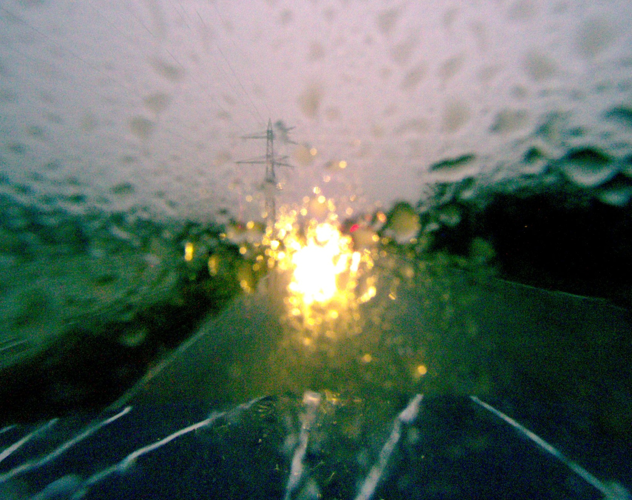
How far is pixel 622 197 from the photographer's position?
10926 mm

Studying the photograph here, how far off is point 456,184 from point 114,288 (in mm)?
30686

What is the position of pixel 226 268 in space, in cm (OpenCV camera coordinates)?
(-504, 102, 1754)

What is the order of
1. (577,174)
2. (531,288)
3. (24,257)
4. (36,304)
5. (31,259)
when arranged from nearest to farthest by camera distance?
(531,288) → (577,174) → (36,304) → (31,259) → (24,257)

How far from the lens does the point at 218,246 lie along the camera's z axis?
1532 cm

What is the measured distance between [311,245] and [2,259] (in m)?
70.8

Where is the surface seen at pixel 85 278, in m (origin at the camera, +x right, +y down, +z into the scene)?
(-24.97, 3.03, 33.81)

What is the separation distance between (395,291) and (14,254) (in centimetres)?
9179

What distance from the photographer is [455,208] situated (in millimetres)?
23968

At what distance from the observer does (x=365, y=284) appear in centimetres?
1031

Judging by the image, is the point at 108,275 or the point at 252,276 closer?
the point at 252,276

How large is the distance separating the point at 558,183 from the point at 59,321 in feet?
84.8

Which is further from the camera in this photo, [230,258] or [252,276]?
[230,258]

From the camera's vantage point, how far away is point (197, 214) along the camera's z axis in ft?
49.7

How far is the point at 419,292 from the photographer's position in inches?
348

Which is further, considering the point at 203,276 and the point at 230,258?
the point at 230,258

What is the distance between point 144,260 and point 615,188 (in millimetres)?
64195

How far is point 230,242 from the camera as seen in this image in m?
18.1

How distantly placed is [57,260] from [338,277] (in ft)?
219

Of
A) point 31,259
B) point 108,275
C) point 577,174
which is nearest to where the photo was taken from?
point 577,174

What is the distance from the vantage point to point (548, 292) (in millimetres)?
8495

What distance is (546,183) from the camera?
17.2 meters

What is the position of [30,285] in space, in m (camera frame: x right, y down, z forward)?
(-26.97, 3.31, 29.49)
